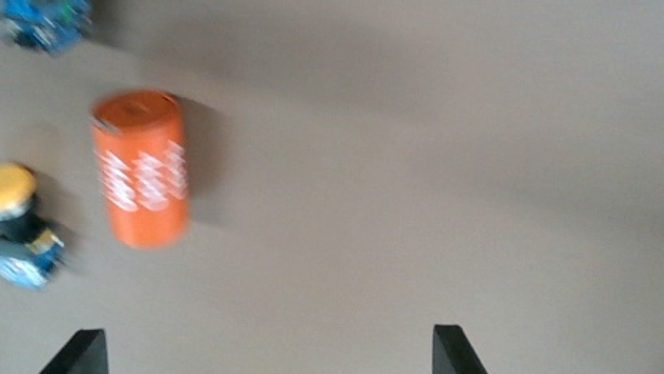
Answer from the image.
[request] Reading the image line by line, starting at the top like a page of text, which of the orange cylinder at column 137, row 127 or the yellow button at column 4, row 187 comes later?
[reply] the yellow button
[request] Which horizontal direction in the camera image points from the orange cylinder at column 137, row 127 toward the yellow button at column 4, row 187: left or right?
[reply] left
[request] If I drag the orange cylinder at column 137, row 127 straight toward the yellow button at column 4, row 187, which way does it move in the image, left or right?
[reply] left
